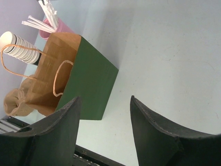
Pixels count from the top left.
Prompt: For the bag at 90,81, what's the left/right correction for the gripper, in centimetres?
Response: The arm's lateral step to align the jaws with the bag at 90,81 is 4.6 centimetres to the left.

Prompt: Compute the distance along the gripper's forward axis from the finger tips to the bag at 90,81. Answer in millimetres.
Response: Measured along the approach axis, the fingertips are short of the bag at 90,81 by 200 millimetres.

